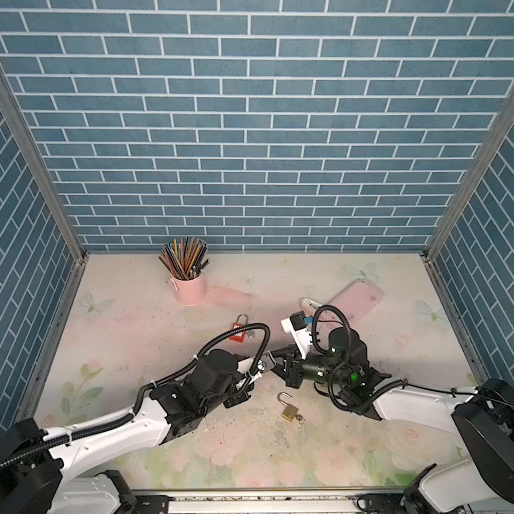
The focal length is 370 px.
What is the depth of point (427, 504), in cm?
64.4
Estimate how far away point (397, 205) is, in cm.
113.2
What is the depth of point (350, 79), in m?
0.848
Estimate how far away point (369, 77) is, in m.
0.849
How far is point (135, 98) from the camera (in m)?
0.886
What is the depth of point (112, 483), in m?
0.649
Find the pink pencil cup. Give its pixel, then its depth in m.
(191, 292), 1.067 m
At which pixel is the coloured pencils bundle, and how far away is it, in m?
(185, 258), 1.054 m
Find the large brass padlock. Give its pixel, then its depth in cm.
(289, 412), 88.2 cm
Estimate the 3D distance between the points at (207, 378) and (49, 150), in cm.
78.9
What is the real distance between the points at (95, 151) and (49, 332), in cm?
53.6
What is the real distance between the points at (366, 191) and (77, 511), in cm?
102.6
